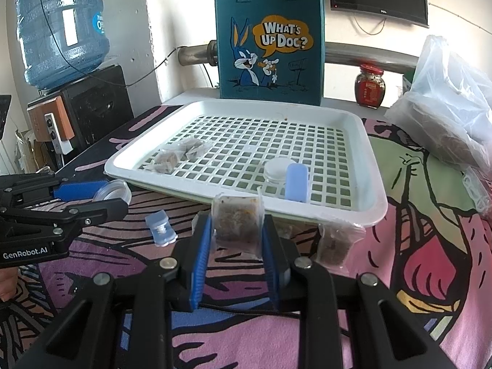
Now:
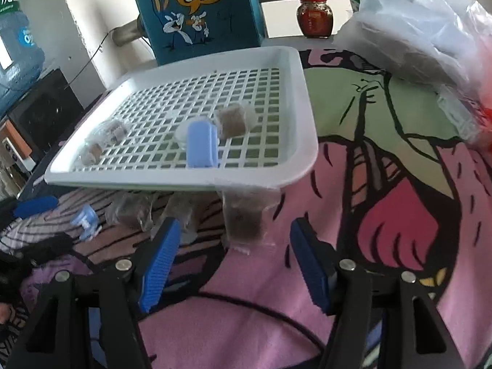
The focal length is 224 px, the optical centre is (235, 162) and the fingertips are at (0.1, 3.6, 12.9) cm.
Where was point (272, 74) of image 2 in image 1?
[337, 135]
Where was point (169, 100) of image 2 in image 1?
[244, 134]
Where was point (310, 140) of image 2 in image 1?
[382, 196]
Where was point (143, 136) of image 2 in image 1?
[222, 161]
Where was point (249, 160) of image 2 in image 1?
[329, 205]
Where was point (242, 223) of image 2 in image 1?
[333, 252]
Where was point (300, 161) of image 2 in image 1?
[377, 210]
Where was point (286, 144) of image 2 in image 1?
[356, 197]
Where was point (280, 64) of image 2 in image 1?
[344, 127]
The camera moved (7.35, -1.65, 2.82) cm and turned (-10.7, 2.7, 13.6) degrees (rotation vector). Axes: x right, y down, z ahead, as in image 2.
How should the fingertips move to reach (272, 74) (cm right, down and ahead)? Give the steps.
Match in image 1: (337, 135)
Lens distortion: too large to triangulate
Estimated depth ~ 28.6 cm
Right of the camera ~ 5.0 cm
Down from the camera ~ -12.1 cm
From the fingertips = (right, down, depth) - fingertips = (5.0, -12.1, 28.6) - (0.1, 3.6, 12.9) = (4.9, -15.7, 15.7) cm
Would closing now pinch that exact spot? no
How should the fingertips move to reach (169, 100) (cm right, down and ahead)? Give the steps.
Match in image 1: (244, 134)
Lens distortion: too large to triangulate
Estimated depth ~ 29.8 cm
Right of the camera ~ -9.3 cm
Down from the camera ~ -8.8 cm
From the fingertips = (right, down, depth) - fingertips = (-9.3, -8.8, 29.8) - (0.1, 3.6, 12.9) = (-9.4, -12.4, 16.9) cm
Would closing now pinch that exact spot? no
